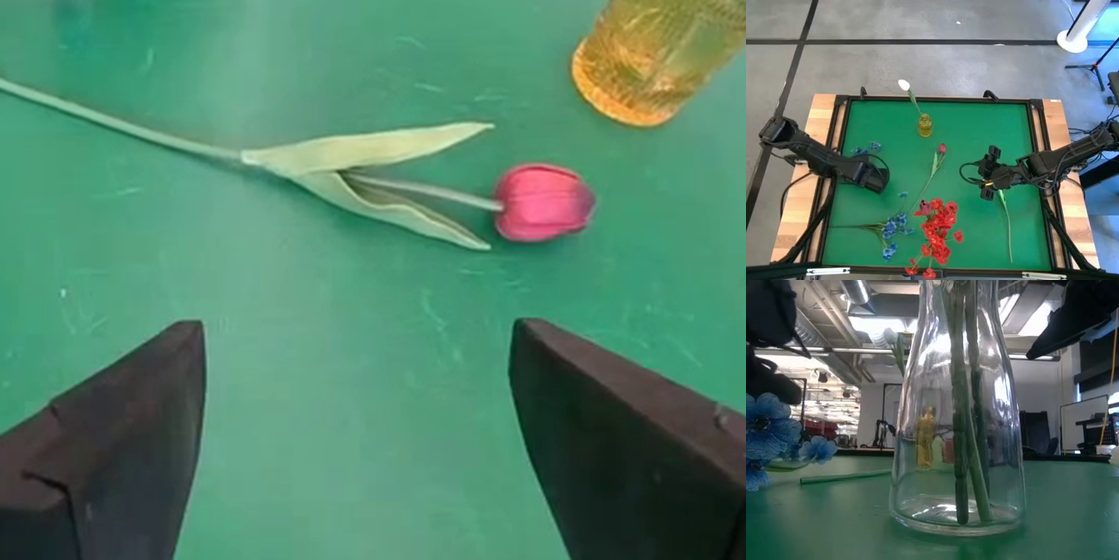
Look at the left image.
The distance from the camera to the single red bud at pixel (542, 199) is three hundred five millimetres.
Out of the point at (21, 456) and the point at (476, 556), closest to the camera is the point at (21, 456).
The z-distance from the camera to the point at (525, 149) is three hundred fifty-two millimetres.
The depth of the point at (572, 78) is three hundred eighty-two millimetres.
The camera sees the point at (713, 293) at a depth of three hundred forty-two millimetres.
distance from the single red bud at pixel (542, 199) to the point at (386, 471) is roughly one hundred thirty-four millimetres
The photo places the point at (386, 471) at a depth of two hundred sixty-six millimetres.
